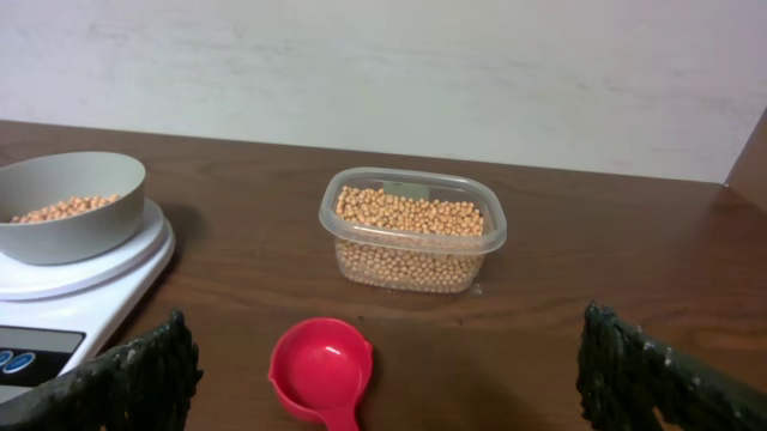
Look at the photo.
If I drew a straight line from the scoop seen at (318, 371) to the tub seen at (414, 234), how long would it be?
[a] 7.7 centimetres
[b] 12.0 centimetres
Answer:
b
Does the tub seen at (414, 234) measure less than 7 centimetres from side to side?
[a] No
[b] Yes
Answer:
a
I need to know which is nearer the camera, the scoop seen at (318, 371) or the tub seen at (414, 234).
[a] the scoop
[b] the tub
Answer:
a
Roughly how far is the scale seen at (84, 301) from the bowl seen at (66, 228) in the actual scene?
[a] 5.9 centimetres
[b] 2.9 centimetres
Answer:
a
